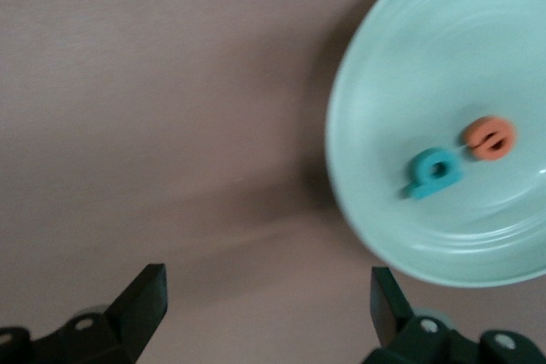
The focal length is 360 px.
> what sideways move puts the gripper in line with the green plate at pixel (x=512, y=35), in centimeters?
12.6 right
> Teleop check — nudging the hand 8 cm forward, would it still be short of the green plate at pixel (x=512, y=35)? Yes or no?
No
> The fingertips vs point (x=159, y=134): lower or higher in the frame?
Lower
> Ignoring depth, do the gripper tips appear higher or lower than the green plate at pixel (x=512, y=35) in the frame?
Lower
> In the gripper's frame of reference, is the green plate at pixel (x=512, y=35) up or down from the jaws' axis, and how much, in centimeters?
11.5 up
